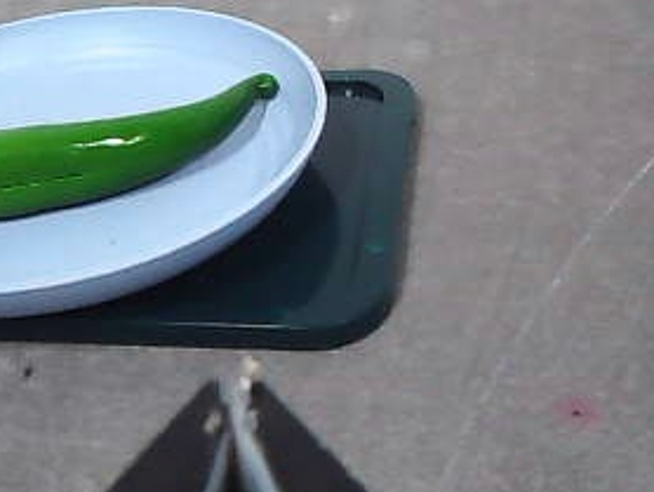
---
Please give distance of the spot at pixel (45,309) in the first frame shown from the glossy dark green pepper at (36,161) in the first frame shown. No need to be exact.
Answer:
approximately 3 inches
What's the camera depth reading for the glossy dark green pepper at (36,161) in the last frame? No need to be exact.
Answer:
approximately 14 inches
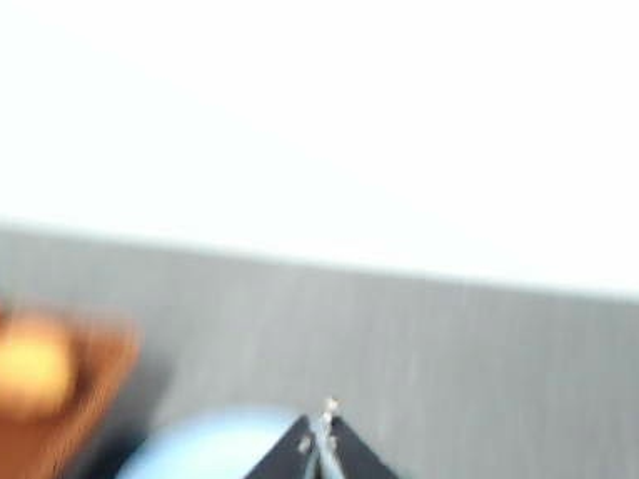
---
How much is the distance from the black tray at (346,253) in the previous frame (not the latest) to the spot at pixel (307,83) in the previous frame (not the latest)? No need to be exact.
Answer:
approximately 3 inches
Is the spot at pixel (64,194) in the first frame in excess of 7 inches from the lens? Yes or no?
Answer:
yes
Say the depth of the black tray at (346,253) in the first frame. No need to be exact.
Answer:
approximately 14 inches
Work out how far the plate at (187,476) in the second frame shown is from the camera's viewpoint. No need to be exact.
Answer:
approximately 23 inches
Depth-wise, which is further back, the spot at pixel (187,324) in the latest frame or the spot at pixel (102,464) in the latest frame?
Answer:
the spot at pixel (187,324) in the latest frame
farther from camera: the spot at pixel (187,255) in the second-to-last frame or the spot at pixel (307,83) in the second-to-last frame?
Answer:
the spot at pixel (307,83) in the second-to-last frame
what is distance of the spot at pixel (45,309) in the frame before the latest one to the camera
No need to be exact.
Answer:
approximately 12 inches
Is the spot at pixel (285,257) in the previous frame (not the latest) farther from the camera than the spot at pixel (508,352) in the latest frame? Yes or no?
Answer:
no
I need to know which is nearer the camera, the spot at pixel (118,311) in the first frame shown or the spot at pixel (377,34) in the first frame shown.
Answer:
the spot at pixel (118,311) in the first frame shown
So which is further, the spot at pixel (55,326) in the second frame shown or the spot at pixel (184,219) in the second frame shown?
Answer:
the spot at pixel (184,219) in the second frame shown
